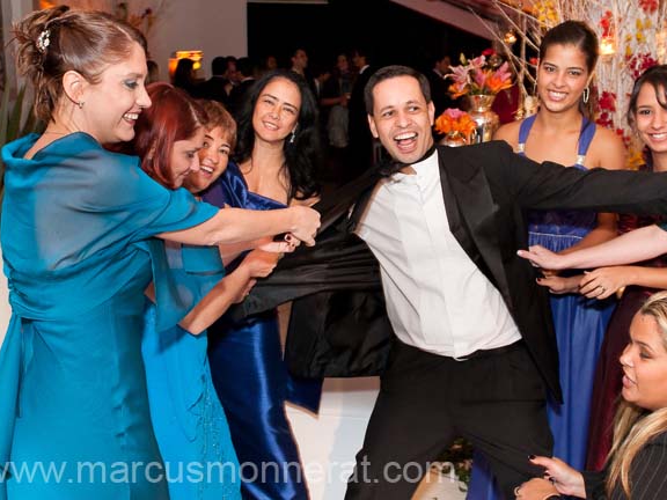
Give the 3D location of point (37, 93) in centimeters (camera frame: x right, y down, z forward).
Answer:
(-68, -36, 216)

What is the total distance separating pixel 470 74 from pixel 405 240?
4.30 ft

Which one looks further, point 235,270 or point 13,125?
point 13,125

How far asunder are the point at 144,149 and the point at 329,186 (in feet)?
29.6

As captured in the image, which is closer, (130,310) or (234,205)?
(130,310)

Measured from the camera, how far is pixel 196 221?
88.9 inches

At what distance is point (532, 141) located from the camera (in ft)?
11.2

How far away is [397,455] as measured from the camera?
8.91 ft

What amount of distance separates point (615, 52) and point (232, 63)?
8.30 metres

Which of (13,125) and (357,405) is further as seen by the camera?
(13,125)

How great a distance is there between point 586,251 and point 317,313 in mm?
905

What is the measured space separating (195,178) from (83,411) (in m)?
1.15

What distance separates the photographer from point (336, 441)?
12.4ft

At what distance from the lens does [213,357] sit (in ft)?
10.8

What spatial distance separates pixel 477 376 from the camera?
9.03 ft

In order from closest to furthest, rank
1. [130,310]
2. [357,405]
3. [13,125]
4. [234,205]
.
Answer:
[130,310] < [234,205] < [357,405] < [13,125]

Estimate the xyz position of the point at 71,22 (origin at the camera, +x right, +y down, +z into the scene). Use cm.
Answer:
(-59, -51, 213)

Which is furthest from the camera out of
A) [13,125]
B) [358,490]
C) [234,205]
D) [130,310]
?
[13,125]

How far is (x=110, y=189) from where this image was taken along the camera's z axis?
6.74 ft

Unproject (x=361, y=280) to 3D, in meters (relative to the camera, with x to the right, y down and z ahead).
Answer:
(0.09, 0.10, 3.10)

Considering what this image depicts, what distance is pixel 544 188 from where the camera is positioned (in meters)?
2.73

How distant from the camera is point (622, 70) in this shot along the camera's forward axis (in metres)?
3.69

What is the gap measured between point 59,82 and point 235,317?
1.19 metres
